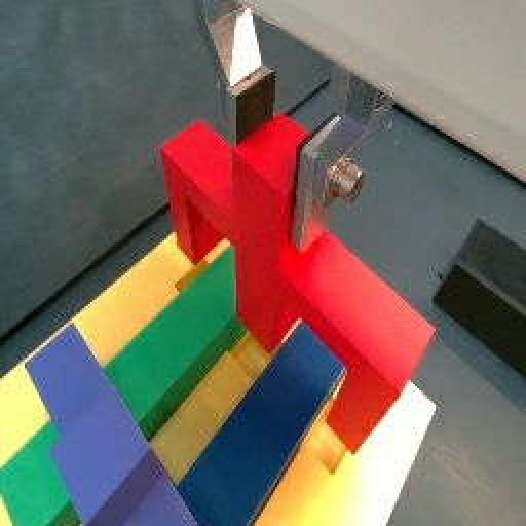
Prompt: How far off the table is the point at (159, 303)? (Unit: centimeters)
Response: It's 5.4 centimeters up.

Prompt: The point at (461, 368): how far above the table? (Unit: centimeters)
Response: It's 0.0 centimeters up.

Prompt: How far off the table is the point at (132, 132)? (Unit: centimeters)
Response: It's 6.1 centimeters up.

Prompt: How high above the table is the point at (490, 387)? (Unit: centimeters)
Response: It's 0.0 centimeters up.

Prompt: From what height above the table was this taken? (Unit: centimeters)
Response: It's 27.1 centimeters up.

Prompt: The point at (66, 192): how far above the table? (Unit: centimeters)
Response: Its height is 5.1 centimeters.

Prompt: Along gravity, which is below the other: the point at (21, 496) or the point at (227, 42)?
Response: It's the point at (21, 496).

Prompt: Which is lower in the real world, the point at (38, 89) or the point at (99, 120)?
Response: It's the point at (99, 120).

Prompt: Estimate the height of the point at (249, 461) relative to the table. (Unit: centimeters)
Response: It's 8.1 centimeters up.

